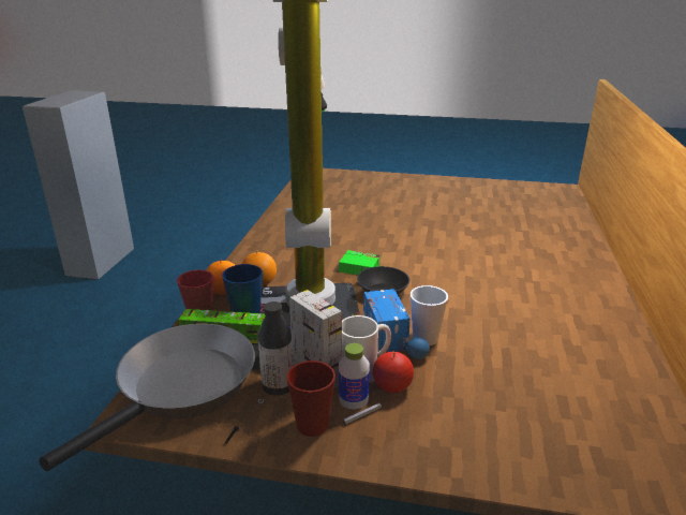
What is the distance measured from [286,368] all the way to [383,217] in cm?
81.3

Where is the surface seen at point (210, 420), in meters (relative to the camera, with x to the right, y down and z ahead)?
(-0.221, 0.271, 0.949)

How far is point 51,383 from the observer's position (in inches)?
77.05

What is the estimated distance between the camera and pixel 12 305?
2.402 metres

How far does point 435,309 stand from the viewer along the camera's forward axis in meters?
1.084

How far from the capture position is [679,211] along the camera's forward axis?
1098 millimetres

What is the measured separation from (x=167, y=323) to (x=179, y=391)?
134.3 centimetres

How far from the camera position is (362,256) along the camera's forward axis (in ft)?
4.631

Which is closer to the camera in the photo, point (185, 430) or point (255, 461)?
point (255, 461)

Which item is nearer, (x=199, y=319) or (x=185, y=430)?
(x=185, y=430)

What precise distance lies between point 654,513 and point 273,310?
0.626 metres

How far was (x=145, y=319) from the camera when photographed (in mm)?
2310

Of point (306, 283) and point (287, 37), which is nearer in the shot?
point (287, 37)

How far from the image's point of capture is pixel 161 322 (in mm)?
2290

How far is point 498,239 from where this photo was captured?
61.71 inches

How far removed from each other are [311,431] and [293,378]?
0.295 feet

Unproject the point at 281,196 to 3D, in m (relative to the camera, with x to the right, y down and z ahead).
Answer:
(-0.200, -0.197, 1.850)
